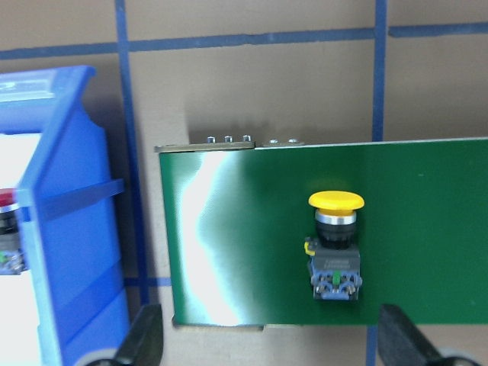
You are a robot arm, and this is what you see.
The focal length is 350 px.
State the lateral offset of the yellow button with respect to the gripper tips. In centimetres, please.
5.1 to the right

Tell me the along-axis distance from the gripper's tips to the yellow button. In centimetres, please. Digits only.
11.0

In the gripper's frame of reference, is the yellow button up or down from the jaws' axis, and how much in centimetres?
3.2 up

